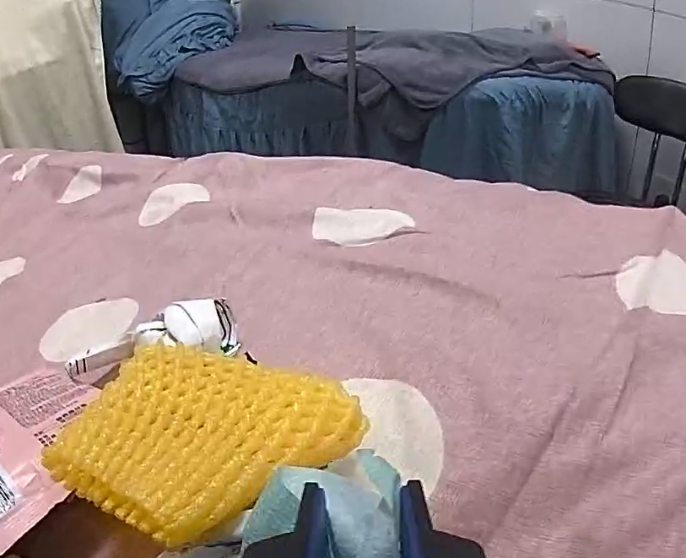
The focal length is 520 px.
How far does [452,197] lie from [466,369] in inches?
7.05

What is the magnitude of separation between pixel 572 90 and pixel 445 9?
2.628ft

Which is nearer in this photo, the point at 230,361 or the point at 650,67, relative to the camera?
the point at 230,361

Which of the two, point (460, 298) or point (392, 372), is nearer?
point (392, 372)

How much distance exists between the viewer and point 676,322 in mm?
215

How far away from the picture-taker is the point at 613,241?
28.3cm

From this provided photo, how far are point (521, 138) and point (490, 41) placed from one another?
0.714ft

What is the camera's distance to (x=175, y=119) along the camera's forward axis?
65.89 inches

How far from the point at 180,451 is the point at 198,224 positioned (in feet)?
0.906

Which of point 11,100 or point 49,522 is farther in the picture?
point 11,100

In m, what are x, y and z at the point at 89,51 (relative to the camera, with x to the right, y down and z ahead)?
(-0.732, -0.694, 1.292)

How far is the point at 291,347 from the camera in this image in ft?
0.807

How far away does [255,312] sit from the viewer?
0.274 m

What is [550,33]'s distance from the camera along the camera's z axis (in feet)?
3.952

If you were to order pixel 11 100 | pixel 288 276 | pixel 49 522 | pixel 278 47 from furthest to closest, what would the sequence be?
pixel 278 47 > pixel 11 100 > pixel 288 276 > pixel 49 522

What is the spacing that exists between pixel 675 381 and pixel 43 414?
0.270 meters

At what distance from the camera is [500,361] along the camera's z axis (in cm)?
21.7

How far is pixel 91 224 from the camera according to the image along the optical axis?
0.454 meters

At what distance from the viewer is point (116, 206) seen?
479mm

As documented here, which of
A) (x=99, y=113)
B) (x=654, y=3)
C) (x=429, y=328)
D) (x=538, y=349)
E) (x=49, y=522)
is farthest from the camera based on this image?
(x=99, y=113)

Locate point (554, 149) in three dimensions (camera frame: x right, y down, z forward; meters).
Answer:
(0.394, -0.257, 0.910)

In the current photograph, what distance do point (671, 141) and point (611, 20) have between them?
349 millimetres

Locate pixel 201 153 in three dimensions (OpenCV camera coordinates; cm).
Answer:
(-43.2, -39.7, 153.2)
